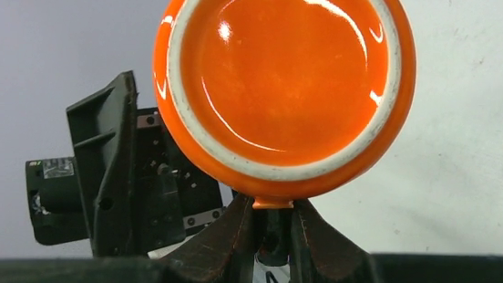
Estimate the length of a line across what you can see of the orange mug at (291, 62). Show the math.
Actual size ≈ 7.8 cm
Opposite edges: (166, 125), (402, 7)
Size in pixels = √((402 − 166)² + (125 − 7)²) = 264 px
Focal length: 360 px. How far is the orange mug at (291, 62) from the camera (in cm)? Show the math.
Depth = focal length × actual size / size in pixels = 360 × 7.8 / 264 = 10.6 cm
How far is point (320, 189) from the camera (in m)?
0.106
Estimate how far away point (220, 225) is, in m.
0.101
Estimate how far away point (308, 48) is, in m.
0.109
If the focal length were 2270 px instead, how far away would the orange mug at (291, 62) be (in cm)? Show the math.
Depth = focal length × actual size / size in pixels = 2270 × 7.8 / 264 = 67.1 cm
